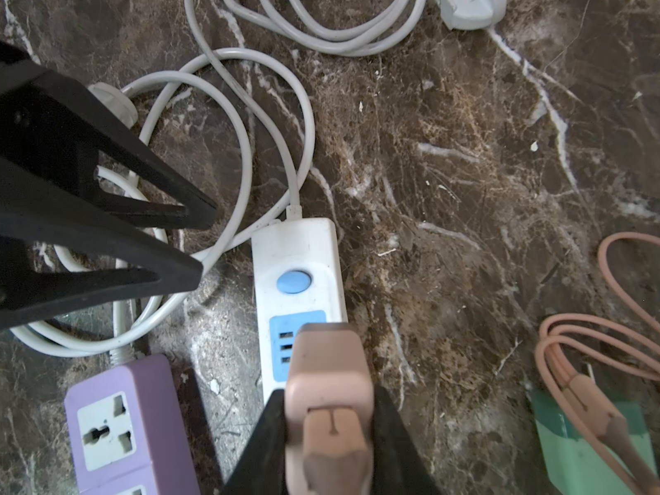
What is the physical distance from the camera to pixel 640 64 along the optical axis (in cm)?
18.4

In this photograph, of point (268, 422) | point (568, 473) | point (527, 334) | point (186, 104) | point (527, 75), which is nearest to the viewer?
point (268, 422)

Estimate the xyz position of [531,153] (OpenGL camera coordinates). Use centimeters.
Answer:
(13.5, 5.9, -18.5)

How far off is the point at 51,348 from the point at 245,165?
18.8 cm

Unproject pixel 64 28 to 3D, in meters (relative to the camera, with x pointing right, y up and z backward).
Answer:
(-0.246, 0.190, -0.256)

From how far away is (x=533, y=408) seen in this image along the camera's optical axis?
0.162 m

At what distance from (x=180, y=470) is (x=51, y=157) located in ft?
0.583

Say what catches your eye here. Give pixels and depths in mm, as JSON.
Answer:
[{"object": "pink plug", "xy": [326, 364], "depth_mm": 85}]

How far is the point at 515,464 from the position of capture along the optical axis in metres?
0.162

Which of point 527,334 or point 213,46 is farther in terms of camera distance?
point 213,46

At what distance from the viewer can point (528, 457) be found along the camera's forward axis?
0.162m

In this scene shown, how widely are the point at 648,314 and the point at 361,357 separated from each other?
190 mm

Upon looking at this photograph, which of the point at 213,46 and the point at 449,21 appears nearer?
the point at 449,21

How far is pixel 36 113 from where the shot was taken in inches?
4.35

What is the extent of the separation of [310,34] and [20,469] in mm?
369

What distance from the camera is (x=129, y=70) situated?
0.783 ft

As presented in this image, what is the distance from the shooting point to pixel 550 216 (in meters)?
0.178

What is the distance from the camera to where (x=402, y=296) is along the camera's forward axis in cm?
18.3
